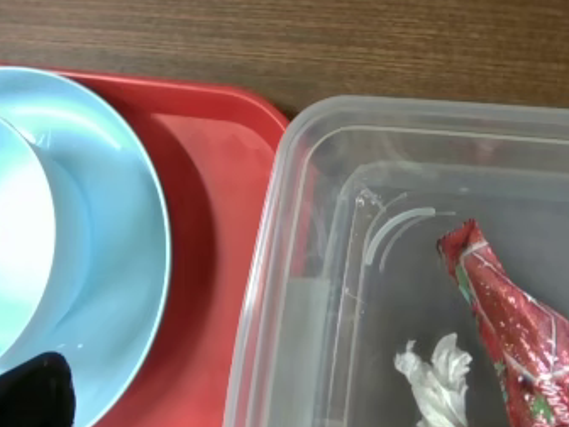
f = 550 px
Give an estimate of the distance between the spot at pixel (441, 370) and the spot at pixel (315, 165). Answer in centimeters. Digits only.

10.6

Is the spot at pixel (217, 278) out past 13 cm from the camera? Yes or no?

Yes

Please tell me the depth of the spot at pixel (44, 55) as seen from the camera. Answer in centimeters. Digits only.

29.8

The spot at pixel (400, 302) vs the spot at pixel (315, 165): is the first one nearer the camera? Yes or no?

No

